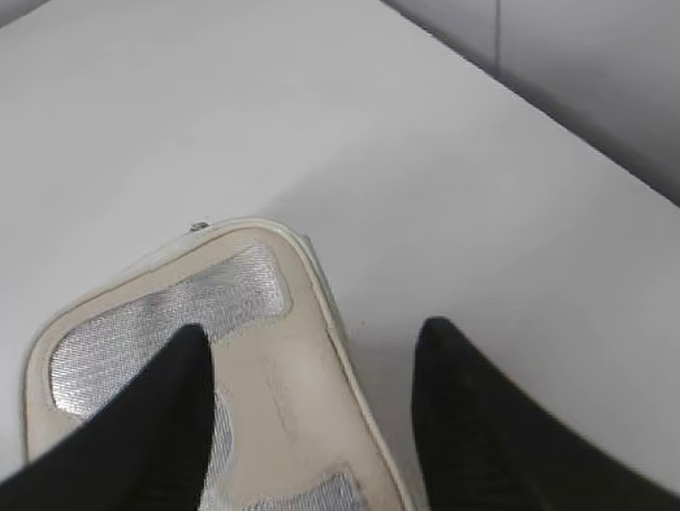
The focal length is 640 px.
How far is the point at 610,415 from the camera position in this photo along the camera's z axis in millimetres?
356

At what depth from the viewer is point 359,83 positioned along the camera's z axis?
518mm

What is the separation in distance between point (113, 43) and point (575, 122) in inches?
17.08

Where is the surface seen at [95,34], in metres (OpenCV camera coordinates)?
(-0.243, -0.220, 0.626)

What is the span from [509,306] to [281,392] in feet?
0.596

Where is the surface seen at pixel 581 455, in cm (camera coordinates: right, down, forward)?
(2.8, 2.4, 7.7)

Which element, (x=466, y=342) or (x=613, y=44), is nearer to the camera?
(x=466, y=342)

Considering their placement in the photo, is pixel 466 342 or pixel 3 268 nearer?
pixel 466 342

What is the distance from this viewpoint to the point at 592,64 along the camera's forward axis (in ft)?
1.613

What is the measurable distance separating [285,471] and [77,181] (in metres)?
0.367

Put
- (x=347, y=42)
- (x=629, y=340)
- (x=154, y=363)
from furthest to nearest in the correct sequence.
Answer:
(x=347, y=42) → (x=629, y=340) → (x=154, y=363)

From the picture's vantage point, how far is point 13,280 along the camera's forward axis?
0.491 meters

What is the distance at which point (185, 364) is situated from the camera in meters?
0.099

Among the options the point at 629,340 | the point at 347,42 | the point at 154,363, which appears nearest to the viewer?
the point at 154,363

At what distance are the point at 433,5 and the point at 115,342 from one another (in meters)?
0.454

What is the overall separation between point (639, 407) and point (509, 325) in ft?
0.263

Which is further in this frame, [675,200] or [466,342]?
[675,200]

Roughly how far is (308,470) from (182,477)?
0.546 feet

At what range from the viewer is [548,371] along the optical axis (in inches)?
14.71

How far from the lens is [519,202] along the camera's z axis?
0.431m

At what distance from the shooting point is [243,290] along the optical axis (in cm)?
29.5

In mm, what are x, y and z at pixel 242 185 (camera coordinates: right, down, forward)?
(-75, -54, 489)

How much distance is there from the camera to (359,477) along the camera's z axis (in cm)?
24.9
